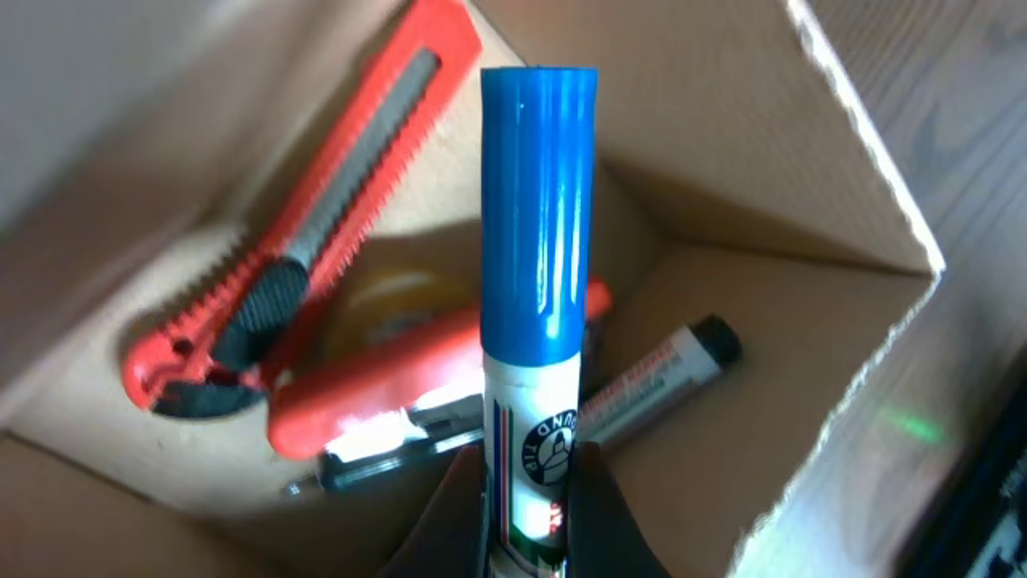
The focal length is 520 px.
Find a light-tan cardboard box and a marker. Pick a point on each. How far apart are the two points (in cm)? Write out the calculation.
Light-tan cardboard box: pixel (761, 230), depth ≈ 15.4 cm
Marker: pixel (536, 98), depth ≈ 6.2 cm
Difference in the image plane ≈ 7.1 cm
Depth difference = 15.4 − 6.2 = 9.2 cm
Distance = √(difference in the image plane² + depth difference²) = √(7.1² + 9.2²) = 11.6 cm
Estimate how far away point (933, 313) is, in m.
0.29
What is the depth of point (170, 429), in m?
0.16
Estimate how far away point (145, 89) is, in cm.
14.1
